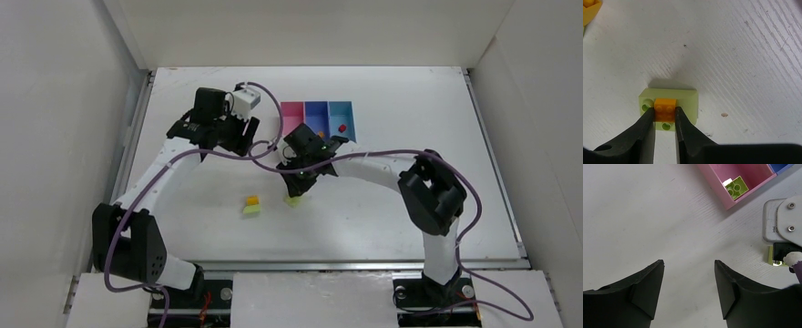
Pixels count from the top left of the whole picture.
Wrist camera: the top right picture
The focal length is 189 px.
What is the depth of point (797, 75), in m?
0.142
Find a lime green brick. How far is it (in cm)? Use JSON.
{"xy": [687, 102], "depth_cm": 15.3}
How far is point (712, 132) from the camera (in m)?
0.178
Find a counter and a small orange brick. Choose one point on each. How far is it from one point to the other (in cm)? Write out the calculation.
Counter: pixel (733, 43), depth ≈ 14.4 cm
Small orange brick: pixel (664, 105), depth ≈ 14.4 cm
Gap across the image ≈ 7.1 cm
Depth gap = 14.4 - 14.4 = 0.0 cm
Total distance = √(gap across the image² + depth gap²) = √(7.1² + 0.0²) = 7.1 cm
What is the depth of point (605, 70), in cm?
17.8
